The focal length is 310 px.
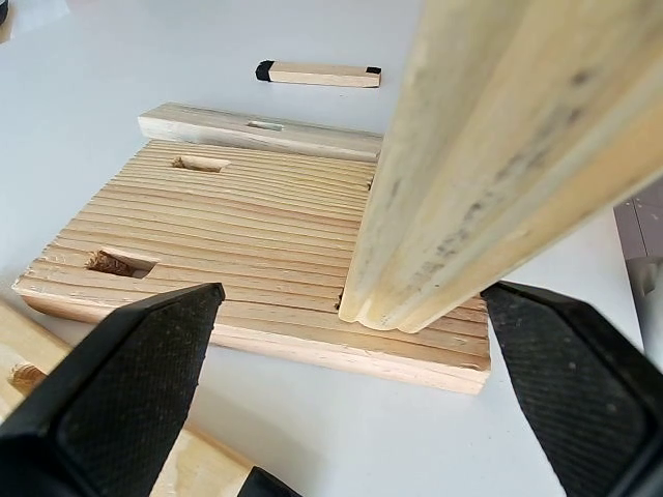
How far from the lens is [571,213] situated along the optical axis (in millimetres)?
63

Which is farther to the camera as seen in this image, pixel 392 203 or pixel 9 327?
pixel 9 327

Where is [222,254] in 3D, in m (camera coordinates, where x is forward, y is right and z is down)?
(0.175, -0.067, -0.008)

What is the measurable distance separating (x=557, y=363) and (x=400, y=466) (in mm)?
94

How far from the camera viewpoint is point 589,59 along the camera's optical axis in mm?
40

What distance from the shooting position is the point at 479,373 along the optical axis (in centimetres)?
13.5

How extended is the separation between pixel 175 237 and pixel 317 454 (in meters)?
0.139

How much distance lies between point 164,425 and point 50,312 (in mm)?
168

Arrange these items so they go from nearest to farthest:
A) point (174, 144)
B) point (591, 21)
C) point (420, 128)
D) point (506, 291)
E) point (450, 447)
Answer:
point (591, 21), point (420, 128), point (506, 291), point (450, 447), point (174, 144)

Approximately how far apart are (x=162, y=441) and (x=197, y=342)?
2.4cm

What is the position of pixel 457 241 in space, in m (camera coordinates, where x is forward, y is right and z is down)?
(0.078, 0.029, -0.007)

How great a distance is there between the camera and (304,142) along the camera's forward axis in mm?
247

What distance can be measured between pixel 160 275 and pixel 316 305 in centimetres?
8.6

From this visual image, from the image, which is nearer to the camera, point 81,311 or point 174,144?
point 81,311

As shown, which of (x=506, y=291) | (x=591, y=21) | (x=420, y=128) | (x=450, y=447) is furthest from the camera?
(x=450, y=447)

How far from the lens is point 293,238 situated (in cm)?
18.1

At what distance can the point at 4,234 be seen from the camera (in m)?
0.224

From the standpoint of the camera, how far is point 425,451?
13.5cm

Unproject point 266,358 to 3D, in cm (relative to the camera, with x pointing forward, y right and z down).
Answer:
(16.1, -3.8, 4.6)

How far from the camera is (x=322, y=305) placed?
15.3cm

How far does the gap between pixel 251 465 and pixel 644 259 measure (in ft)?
0.848

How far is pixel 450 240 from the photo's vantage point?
7.9cm
